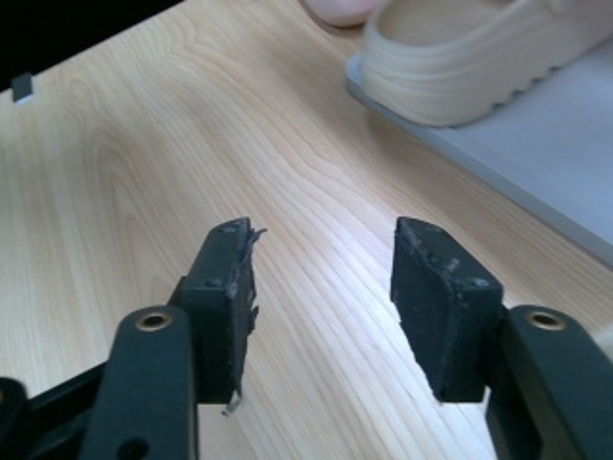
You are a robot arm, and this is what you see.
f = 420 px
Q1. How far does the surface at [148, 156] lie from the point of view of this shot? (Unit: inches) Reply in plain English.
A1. It's about 12.1 inches away.

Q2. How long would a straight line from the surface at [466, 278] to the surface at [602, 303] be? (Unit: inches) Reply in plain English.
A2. Somewhere around 6.0 inches.

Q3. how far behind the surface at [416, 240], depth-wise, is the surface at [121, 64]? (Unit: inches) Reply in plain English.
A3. by 11.9 inches

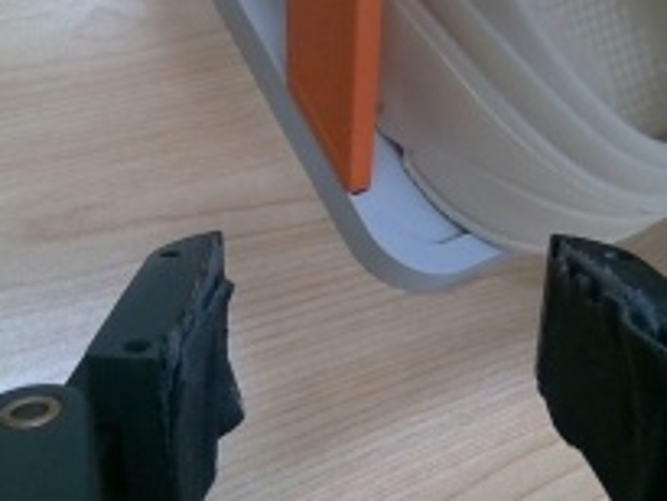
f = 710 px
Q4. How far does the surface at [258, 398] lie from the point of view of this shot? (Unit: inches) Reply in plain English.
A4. It's about 6.7 inches away.

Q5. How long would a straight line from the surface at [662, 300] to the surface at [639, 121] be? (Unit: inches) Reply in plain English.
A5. Somewhere around 5.2 inches.

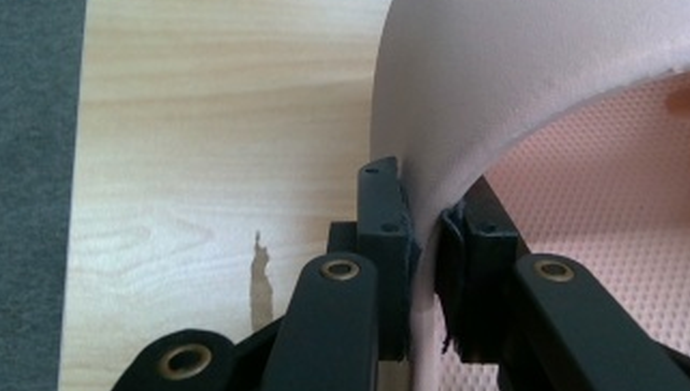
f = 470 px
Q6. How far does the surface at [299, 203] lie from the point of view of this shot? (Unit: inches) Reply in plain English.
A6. It's about 8.6 inches away.

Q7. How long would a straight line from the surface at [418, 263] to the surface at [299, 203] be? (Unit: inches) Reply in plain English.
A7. Somewhere around 5.2 inches.

